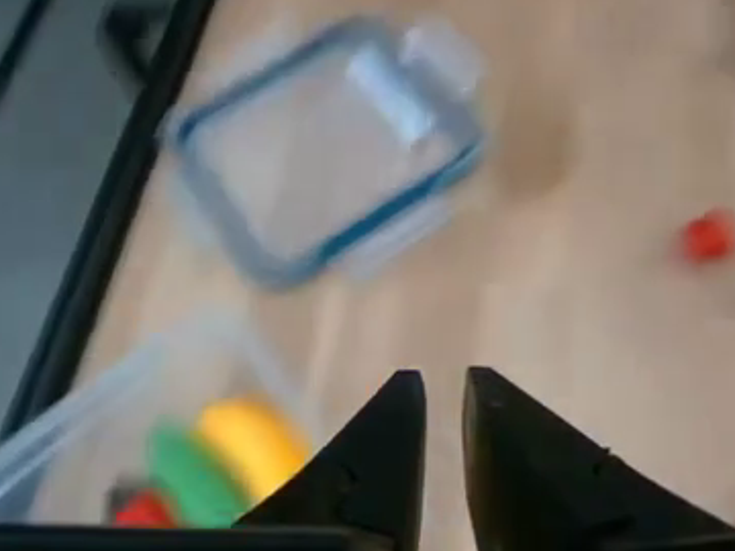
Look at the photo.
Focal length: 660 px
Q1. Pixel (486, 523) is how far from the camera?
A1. Roughly 90 millimeters.

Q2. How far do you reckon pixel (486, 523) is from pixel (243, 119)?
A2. Roughly 426 millimeters.

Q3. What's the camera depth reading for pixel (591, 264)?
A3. Roughly 369 millimeters.

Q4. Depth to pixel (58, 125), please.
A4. Roughly 1800 millimeters.

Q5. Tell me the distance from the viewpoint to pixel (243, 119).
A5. Roughly 476 millimeters.

